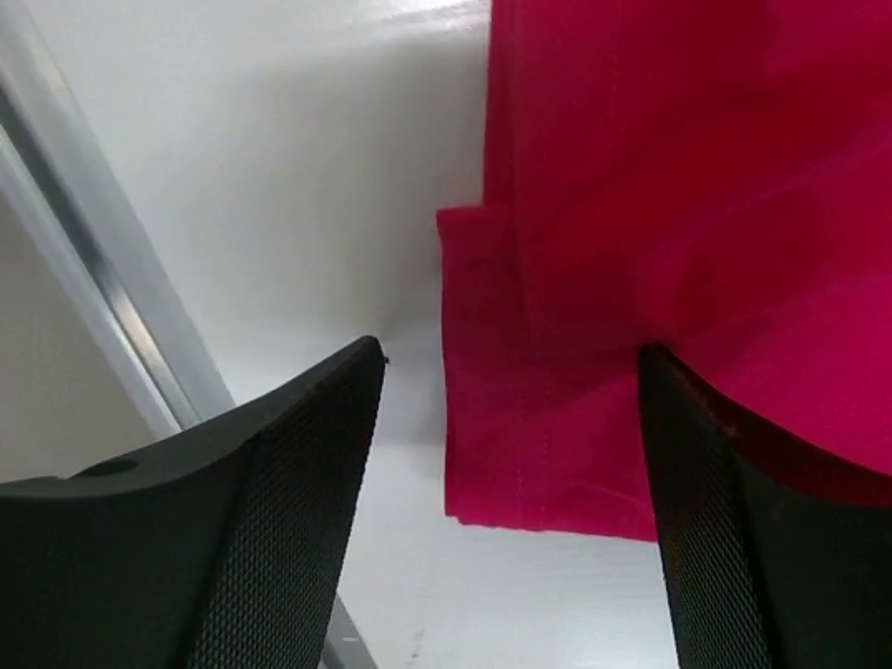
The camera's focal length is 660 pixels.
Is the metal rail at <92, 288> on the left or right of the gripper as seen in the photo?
Left.
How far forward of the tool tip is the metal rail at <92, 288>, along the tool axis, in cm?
2.5 centimetres.
